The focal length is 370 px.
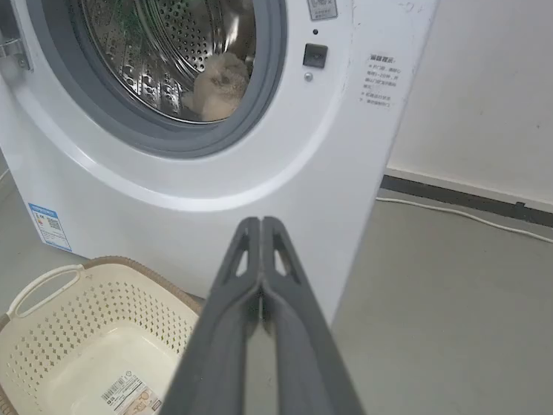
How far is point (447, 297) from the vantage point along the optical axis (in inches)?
30.02

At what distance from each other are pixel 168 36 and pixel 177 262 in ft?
1.66

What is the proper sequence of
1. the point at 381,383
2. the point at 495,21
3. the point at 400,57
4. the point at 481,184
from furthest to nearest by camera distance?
1. the point at 481,184
2. the point at 495,21
3. the point at 381,383
4. the point at 400,57

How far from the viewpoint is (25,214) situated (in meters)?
0.83

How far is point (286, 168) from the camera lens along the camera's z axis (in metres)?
0.46

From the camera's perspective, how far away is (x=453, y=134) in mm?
891

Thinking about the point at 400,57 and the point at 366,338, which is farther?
the point at 366,338

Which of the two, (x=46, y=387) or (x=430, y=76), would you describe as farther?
(x=430, y=76)

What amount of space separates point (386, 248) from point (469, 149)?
1.041 feet

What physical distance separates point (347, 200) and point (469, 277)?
52.5 centimetres

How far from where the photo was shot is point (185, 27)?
0.77 meters

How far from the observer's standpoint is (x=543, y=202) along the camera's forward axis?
91.7cm

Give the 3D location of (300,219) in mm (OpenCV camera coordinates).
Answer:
(32, 16, 477)

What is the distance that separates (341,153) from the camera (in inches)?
15.89

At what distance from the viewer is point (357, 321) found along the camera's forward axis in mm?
700

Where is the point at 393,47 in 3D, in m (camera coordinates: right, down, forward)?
(0.104, -0.142, 0.328)

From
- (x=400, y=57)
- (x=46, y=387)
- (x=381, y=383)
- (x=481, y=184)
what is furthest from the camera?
(x=481, y=184)

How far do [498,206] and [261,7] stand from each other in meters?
0.85

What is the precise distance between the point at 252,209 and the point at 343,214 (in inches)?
4.77

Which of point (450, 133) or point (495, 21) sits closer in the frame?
point (495, 21)

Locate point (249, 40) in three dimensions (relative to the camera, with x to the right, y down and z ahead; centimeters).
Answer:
(-5.5, -34.6, 74.8)

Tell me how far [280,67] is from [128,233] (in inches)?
15.55

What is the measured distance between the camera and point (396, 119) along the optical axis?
366 mm
